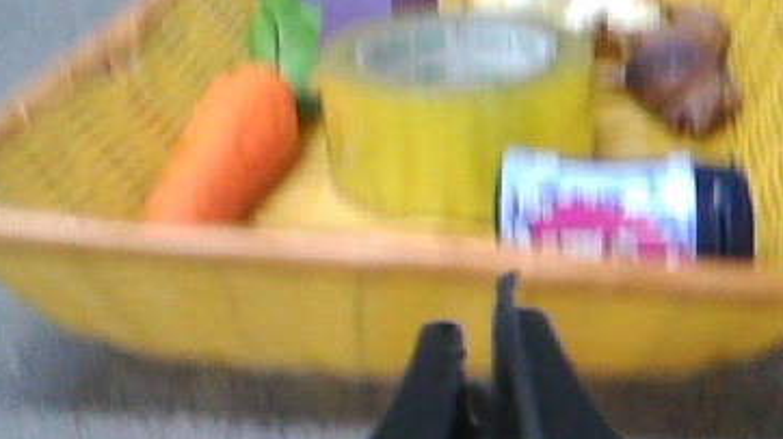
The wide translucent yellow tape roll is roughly 10.3 centimeters across.
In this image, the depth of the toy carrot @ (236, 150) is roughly 40.4 centimeters.
